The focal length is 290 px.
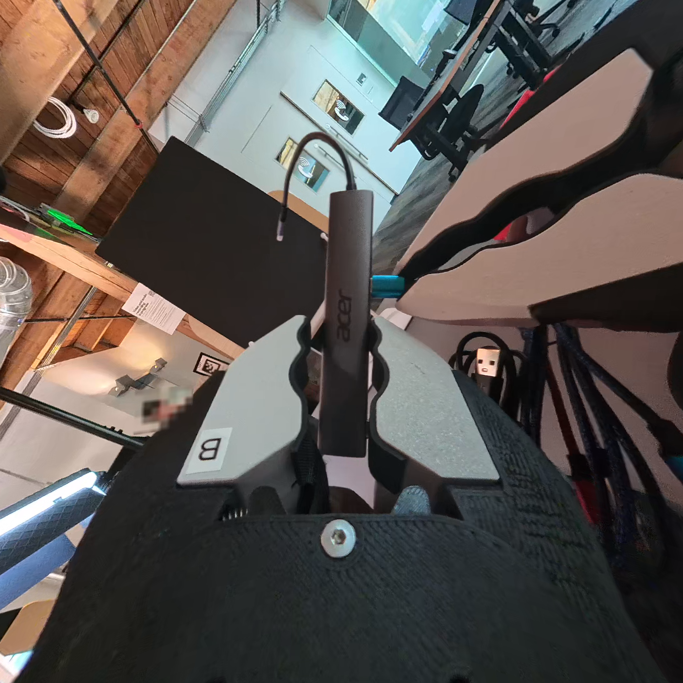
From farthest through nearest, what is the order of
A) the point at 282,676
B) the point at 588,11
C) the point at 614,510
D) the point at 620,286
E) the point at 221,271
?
the point at 588,11 > the point at 221,271 > the point at 614,510 > the point at 620,286 > the point at 282,676

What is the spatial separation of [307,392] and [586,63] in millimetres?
906

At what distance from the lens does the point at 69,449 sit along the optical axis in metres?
4.08

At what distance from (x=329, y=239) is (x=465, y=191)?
6.0 centimetres

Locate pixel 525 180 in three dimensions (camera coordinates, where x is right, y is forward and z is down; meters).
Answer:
(0.058, 0.091, -0.051)

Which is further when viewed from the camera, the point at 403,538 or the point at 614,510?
the point at 614,510

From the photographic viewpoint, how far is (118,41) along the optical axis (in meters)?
2.85

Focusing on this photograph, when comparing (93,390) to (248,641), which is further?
(93,390)

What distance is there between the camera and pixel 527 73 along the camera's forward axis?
2421mm

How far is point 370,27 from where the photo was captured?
13.960ft

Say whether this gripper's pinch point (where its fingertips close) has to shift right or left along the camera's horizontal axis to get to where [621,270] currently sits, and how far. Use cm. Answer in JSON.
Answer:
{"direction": "right", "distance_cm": 7.0}

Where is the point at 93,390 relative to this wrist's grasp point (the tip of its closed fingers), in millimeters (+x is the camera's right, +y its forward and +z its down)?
(-3706, 4120, 740)

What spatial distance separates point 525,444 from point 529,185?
3.11 inches

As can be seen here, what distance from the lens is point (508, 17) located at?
2326 mm

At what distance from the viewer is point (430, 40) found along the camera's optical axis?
14.076 ft

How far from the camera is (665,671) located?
13.5cm

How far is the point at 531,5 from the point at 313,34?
3267mm

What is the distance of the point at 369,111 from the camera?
4.75 metres

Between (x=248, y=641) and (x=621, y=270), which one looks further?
(x=621, y=270)

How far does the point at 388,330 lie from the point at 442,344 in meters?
0.36

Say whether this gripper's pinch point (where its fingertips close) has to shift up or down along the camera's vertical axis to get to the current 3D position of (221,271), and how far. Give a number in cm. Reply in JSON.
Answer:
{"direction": "up", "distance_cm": 13.4}

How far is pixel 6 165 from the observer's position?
8.488 ft

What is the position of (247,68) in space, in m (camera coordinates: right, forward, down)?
(-1.375, 4.171, -3.979)

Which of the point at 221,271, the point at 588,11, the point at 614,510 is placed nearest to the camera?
the point at 614,510

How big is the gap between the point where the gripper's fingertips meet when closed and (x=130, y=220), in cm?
64.3

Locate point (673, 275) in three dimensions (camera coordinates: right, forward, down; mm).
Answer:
(75, 64, -15)

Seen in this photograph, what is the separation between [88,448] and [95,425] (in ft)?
12.97
